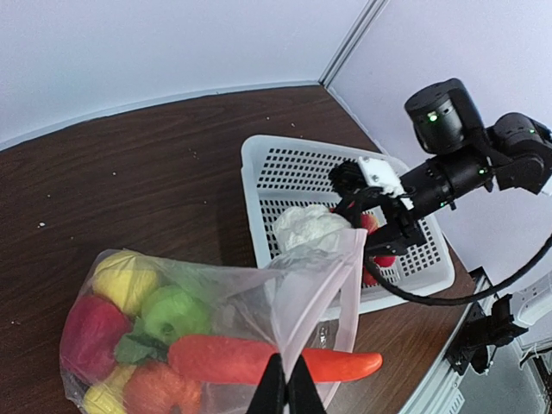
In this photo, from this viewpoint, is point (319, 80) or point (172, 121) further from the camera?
point (319, 80)

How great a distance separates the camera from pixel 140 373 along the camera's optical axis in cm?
21.2

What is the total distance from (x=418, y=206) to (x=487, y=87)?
47.2cm

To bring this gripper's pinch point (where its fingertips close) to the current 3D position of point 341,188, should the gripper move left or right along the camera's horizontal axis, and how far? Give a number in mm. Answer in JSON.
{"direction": "right", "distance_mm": 52}

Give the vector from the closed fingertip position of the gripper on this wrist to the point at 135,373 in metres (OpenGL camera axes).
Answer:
(-0.135, -0.089, -0.119)

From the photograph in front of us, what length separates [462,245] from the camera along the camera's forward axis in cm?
67.9

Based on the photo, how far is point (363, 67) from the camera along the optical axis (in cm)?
72.1

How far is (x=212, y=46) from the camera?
49.8cm

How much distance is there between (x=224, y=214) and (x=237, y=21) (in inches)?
14.89

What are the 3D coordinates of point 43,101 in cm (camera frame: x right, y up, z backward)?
(-40.6, 19.3, -34.8)

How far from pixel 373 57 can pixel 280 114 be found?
326 millimetres

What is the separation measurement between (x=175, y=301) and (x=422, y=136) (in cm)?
29.2

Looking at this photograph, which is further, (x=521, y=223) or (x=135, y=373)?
(x=521, y=223)

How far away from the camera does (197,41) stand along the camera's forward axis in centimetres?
46.9

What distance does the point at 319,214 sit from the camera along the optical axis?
0.344 meters

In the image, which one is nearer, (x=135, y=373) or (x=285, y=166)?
(x=135, y=373)

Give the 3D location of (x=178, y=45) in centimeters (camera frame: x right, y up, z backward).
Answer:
(-19.5, 31.4, -44.9)

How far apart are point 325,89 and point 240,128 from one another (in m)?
0.358

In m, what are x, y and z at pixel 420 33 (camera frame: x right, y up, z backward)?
(0.338, 0.449, -0.565)

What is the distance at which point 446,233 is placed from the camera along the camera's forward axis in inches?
27.77

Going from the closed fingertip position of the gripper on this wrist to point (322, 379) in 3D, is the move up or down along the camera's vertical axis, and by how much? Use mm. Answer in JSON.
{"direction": "down", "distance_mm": 52}

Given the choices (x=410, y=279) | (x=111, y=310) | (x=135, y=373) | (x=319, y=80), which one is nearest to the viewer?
(x=135, y=373)

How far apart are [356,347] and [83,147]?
547 mm

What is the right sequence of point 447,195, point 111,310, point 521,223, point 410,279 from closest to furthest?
point 111,310 → point 447,195 → point 410,279 → point 521,223

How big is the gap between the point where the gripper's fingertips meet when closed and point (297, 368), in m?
0.015

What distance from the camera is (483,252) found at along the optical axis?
637 millimetres

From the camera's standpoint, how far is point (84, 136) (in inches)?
15.92
